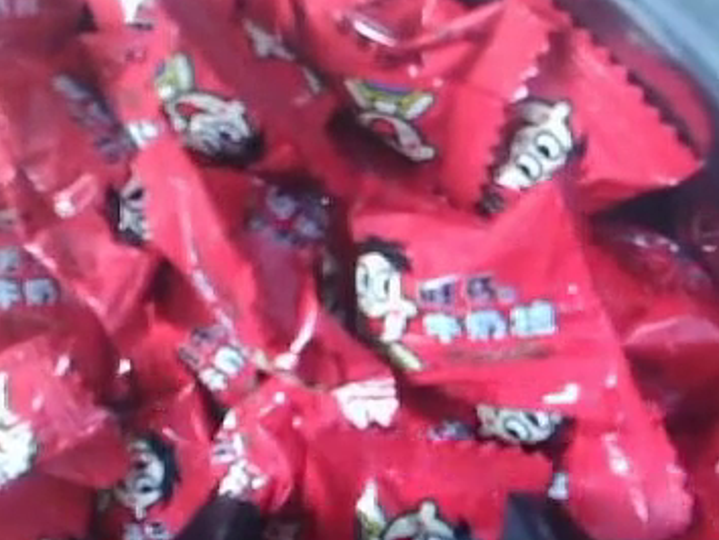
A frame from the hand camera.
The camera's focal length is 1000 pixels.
**Point (581, 342) — depth? (in centimeters) Number only.**
11.5

**Find the distance between point (464, 384) and the camera. (in centimeters) Number only.**
11.8

**Less than 30 centimeters between the lens and point (108, 264)? Write 1 for yes and 0 for no.**
1

**Looking at this photo, what's the depth of point (384, 120)? (in centimeters) Number only.**
12.3

**From the camera, how far is point (431, 480)? (in centimeters) Number only.**
11.8

**Using depth, how far is point (397, 506) from point (553, 33)? (in centimeters) Number only.**
5.8

**I'd like the distance from the camera to point (397, 506). (in centimeters) Number only.**
11.8

